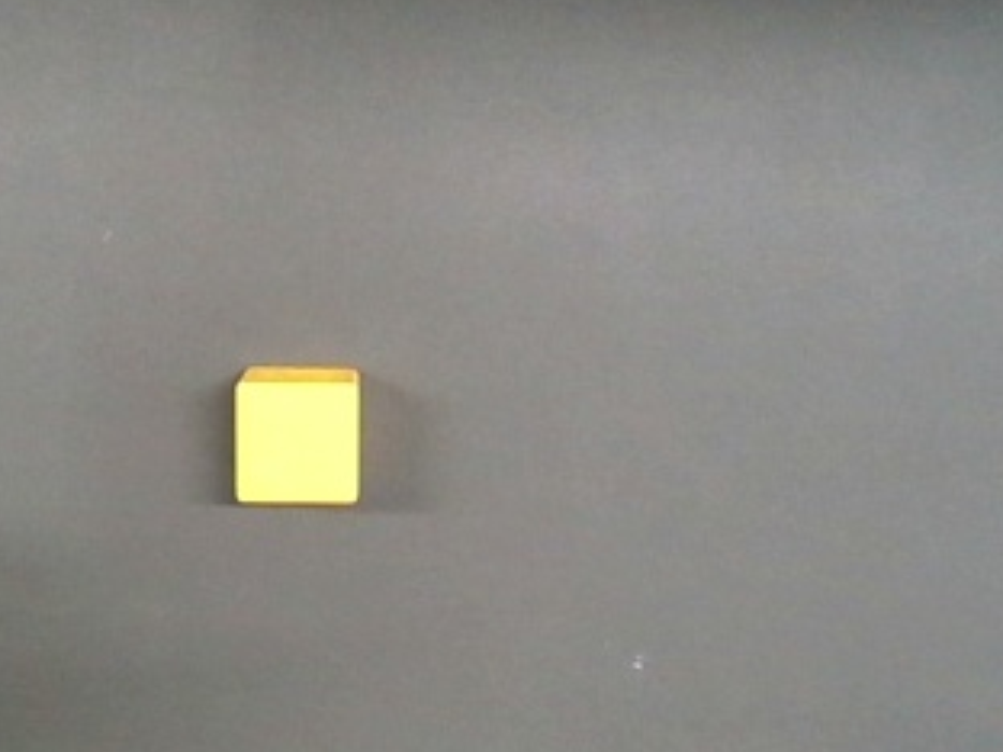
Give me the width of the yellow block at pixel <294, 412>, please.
5.0 centimetres
